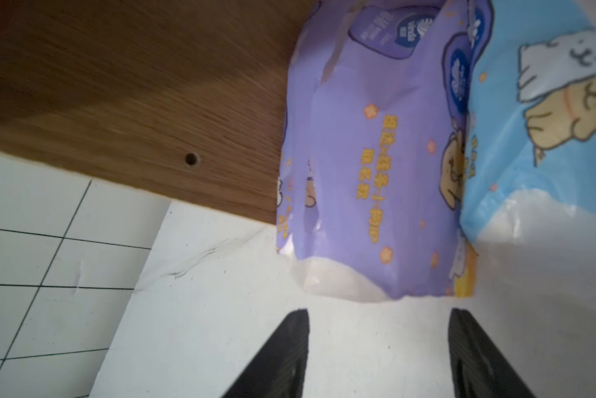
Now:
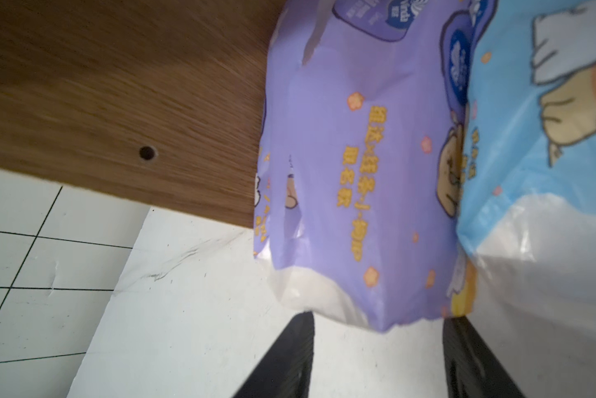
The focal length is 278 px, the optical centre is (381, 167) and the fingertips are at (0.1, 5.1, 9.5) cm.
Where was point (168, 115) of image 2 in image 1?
[208, 126]
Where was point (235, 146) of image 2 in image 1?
[262, 152]
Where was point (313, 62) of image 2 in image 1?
[332, 79]
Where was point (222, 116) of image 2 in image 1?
[251, 125]
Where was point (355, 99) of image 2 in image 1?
[371, 110]
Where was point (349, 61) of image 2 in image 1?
[364, 77]
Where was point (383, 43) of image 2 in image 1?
[393, 61]
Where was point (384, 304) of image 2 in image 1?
[398, 276]
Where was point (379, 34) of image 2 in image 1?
[390, 52]
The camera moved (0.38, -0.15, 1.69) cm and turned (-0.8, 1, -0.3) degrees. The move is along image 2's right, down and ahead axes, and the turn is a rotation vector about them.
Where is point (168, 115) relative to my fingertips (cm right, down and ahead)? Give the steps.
Same point in image 1: (208, 126)
Lens distortion: small
With the camera's turn undone = (208, 126) rotated by (0.8, -1, 0.3) degrees = (201, 121)
Shift in x = 201 - 168 = 33 px
Pixels from centre = 201 - 381 = -180 px
Depth = (focal length × move right - pixels from centre × move ahead) / shift = (278 × 0.38 - (-180) × 1.69) / 33 = (105.64 - (-304.2)) / 33 = 409.84 / 33 = 12.4 cm
Right of the camera = (x - centre x) × depth / focal length = (168 - 381) × 12.4 / 278 = -9.5 cm
Down from the camera = (y - centre y) × depth / focal length = (115 - 167) × 12.4 / 278 = -2.3 cm
From the fingertips = (right, down, depth) - fingertips = (-9.5, -2.3, 12.4) - (0.1, 5.1, 9.5) = (-9.6, -7.4, 2.9) cm
Between the fingers? no
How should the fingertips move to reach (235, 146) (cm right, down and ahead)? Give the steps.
Same point in image 1: (262, 152)
Lens distortion: small
With the camera's turn undone = (262, 152) rotated by (0.8, -1, 0.3) degrees = (256, 147)
Shift in x = 256 - 235 = 21 px
Pixels from centre = 256 - 381 = -125 px
Depth = (focal length × move right - pixels from centre × move ahead) / shift = (278 × 0.38 - (-125) × 1.69) / 21 = (105.64 - (-211.25)) / 21 = 316.89 / 21 = 15.1 cm
Right of the camera = (x - centre x) × depth / focal length = (235 - 381) × 15.1 / 278 = -7.9 cm
Down from the camera = (y - centre y) × depth / focal length = (146 - 167) × 15.1 / 278 = -1.1 cm
From the fingertips = (right, down, depth) - fingertips = (-7.9, -1.1, 15.1) - (0.1, 5.1, 9.5) = (-8.0, -6.2, 5.6) cm
Between the fingers? no
